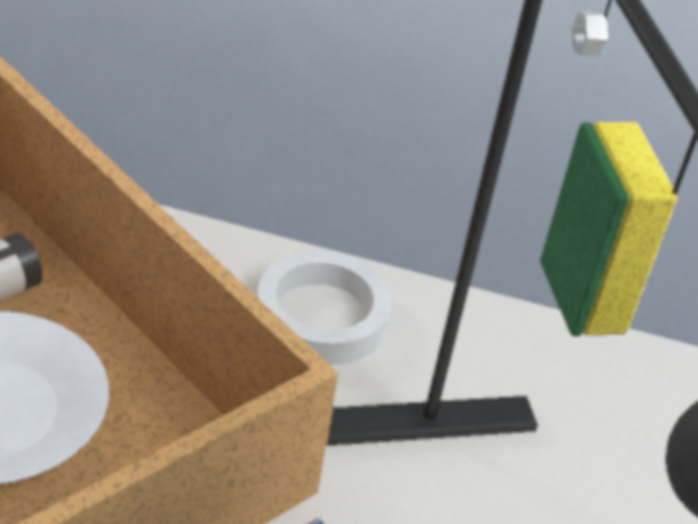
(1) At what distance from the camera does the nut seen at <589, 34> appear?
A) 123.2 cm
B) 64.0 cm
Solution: B
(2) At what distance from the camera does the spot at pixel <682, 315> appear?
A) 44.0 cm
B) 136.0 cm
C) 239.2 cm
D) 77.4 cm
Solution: B
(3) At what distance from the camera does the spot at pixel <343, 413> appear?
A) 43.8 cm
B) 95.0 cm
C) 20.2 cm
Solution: B
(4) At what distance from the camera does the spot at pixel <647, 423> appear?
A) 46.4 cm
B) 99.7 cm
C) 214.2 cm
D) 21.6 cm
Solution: B
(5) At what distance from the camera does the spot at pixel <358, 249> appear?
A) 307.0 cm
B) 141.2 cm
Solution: B
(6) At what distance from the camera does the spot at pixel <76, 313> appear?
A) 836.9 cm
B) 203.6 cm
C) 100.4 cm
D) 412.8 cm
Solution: C
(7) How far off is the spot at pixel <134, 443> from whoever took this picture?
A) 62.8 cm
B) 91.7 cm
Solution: B
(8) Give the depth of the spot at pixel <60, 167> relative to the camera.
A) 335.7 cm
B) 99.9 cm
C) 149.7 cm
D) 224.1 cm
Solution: B
